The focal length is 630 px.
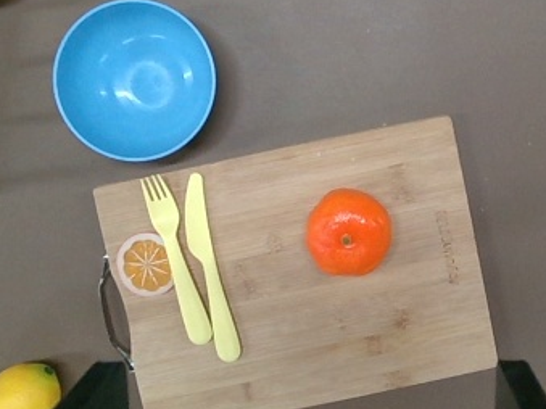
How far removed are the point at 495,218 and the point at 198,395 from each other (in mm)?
316

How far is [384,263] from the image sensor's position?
1.847 ft

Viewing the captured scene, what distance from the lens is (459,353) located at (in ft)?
1.861

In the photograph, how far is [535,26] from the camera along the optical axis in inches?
20.90

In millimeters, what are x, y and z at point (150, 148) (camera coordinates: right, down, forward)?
(-103, -48, 547)

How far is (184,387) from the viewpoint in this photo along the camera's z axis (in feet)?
1.969

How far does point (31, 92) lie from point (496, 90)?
1.392 feet

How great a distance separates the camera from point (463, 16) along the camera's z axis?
53.7cm

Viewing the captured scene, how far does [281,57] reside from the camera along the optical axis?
0.561m

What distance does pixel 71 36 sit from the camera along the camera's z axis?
0.522 meters

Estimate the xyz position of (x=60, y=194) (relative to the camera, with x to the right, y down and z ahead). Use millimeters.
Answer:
(-192, -11, 601)

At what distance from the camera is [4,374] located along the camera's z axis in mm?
600

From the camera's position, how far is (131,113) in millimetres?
566

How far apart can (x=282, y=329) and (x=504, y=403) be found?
45.1 cm

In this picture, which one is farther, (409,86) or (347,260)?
(409,86)

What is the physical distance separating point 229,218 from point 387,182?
0.145 metres

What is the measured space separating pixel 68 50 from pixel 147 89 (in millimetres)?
72

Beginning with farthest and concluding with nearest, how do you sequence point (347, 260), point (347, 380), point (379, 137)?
point (347, 380)
point (379, 137)
point (347, 260)

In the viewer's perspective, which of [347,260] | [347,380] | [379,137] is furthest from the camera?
[347,380]

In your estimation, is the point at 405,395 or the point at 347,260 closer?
the point at 347,260

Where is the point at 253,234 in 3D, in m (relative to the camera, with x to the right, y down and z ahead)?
(-0.016, 0.026, 0.572)

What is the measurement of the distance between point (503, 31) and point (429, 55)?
7.2 centimetres
